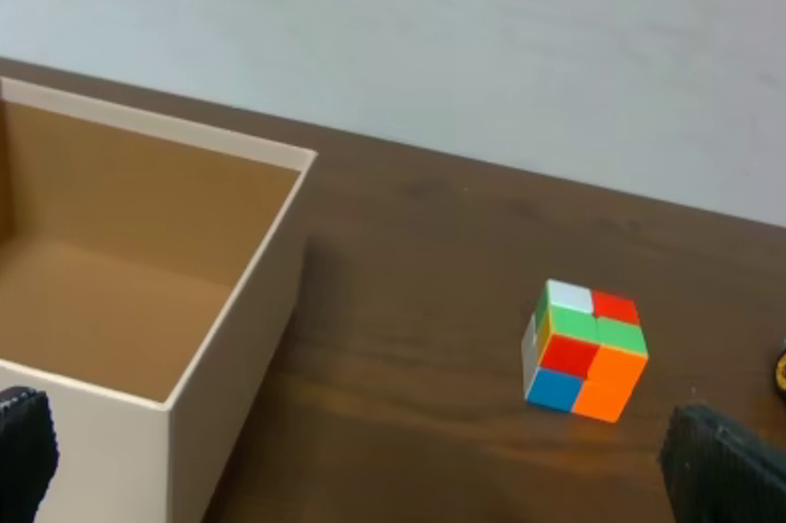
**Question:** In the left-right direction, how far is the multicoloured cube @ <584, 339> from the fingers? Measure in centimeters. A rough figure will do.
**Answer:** right 11

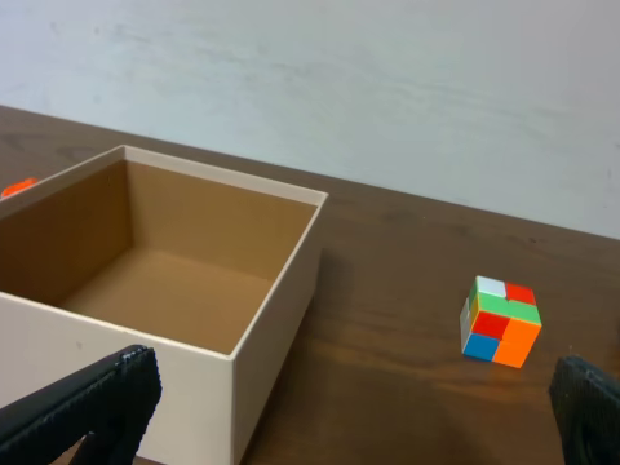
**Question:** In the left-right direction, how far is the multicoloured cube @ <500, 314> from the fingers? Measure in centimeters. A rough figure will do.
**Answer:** right 11

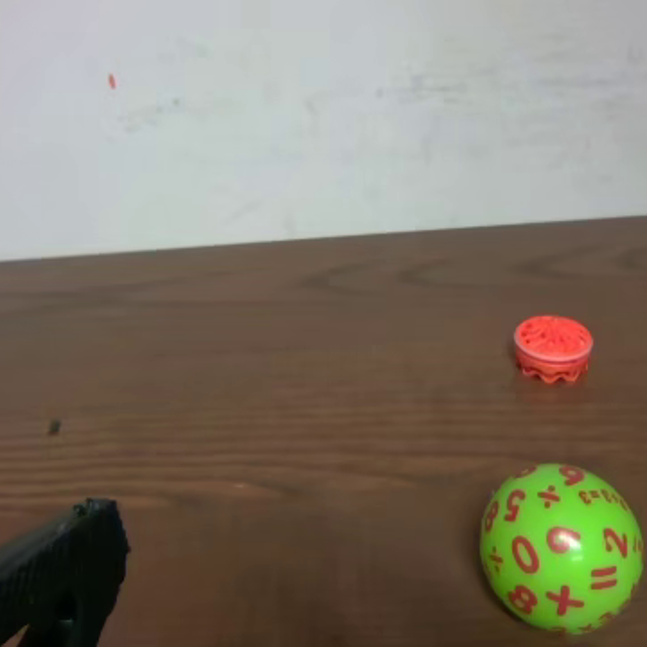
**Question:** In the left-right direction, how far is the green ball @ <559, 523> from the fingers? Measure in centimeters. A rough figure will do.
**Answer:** right 6

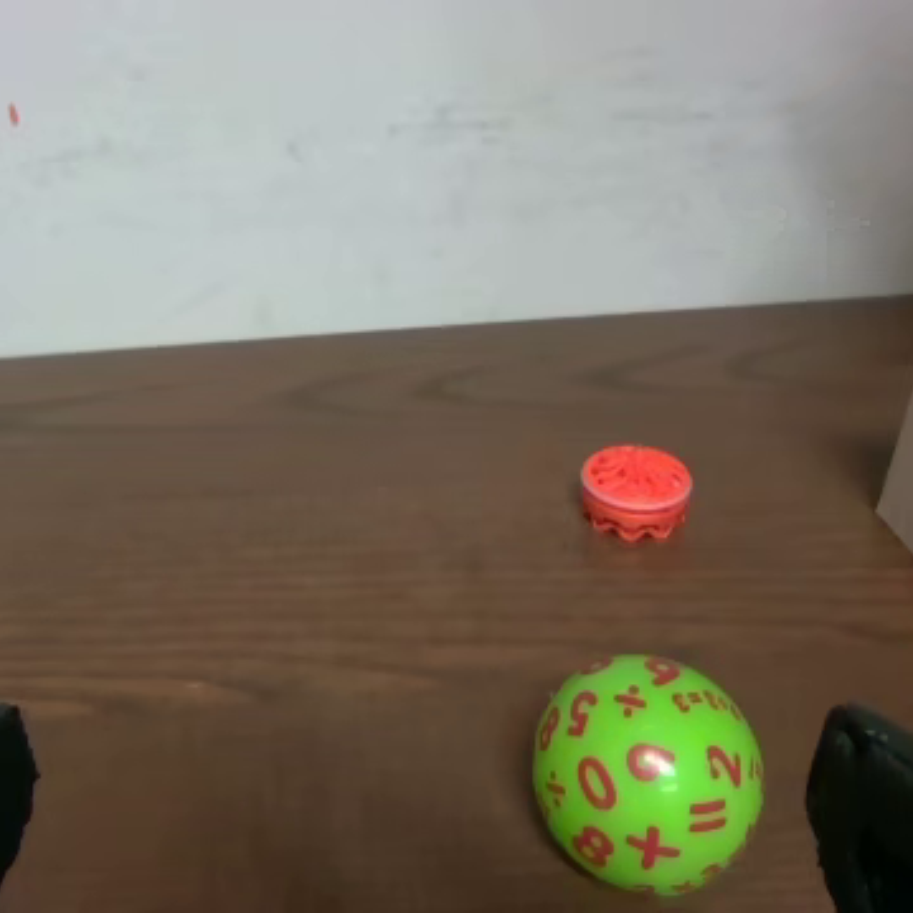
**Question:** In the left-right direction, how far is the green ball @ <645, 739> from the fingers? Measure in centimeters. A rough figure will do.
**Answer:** right 6

